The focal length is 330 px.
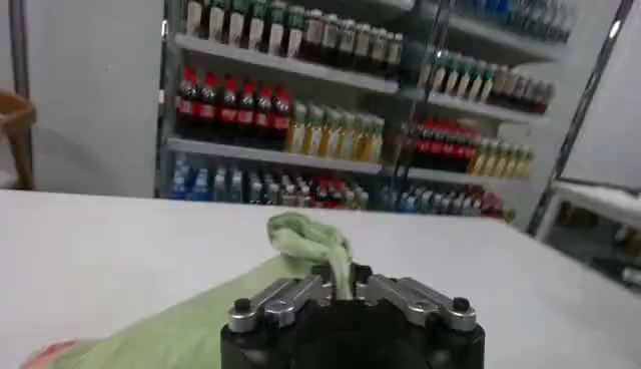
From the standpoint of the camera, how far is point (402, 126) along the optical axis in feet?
4.660

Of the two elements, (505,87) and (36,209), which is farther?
(505,87)

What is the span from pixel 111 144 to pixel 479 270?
176.9cm

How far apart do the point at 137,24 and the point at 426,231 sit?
5.273ft

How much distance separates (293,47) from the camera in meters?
1.263

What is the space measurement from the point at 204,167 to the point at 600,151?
3185 millimetres

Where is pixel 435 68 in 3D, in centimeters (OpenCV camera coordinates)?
(46.0, -48.6, 133.4)

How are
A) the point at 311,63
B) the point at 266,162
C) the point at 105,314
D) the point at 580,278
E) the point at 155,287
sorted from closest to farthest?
1. the point at 105,314
2. the point at 155,287
3. the point at 580,278
4. the point at 311,63
5. the point at 266,162

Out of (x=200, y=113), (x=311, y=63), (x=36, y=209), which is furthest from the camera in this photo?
(x=311, y=63)

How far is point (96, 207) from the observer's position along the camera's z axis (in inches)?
19.21

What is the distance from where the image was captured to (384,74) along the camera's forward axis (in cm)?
144.7

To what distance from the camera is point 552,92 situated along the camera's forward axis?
5.718ft

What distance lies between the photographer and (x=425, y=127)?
5.146ft

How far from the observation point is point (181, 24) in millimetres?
1151

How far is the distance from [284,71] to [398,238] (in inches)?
48.47

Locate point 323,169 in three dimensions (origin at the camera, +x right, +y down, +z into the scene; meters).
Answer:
(0.007, -0.091, 1.600)

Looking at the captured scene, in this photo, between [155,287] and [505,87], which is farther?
[505,87]

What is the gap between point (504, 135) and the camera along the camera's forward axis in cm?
217.2

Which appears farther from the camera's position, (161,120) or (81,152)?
(81,152)

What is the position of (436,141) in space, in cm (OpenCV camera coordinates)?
(55.8, -22.8, 160.8)

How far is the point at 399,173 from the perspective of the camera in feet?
4.844

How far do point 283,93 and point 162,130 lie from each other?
18.84 inches

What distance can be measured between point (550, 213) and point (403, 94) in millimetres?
1045
